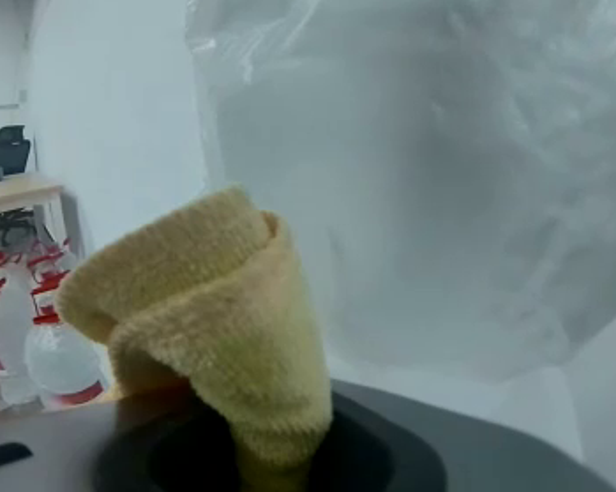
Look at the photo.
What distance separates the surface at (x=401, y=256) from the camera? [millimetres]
258
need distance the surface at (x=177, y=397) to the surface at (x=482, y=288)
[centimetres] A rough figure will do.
26
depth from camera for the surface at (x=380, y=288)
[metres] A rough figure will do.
0.28
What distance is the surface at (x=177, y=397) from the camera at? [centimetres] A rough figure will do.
7
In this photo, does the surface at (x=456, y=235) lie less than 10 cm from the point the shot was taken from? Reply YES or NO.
NO.
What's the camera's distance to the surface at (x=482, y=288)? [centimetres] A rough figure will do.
23
